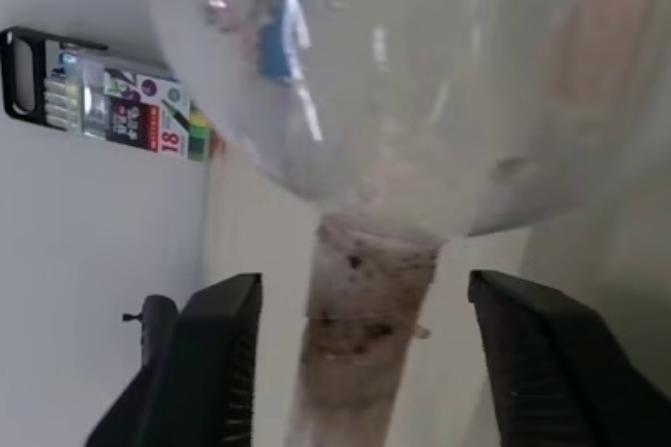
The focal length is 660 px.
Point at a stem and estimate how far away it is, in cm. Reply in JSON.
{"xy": [359, 381], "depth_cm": 9.8}
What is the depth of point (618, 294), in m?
0.083
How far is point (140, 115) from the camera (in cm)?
53.0
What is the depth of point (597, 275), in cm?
8.7
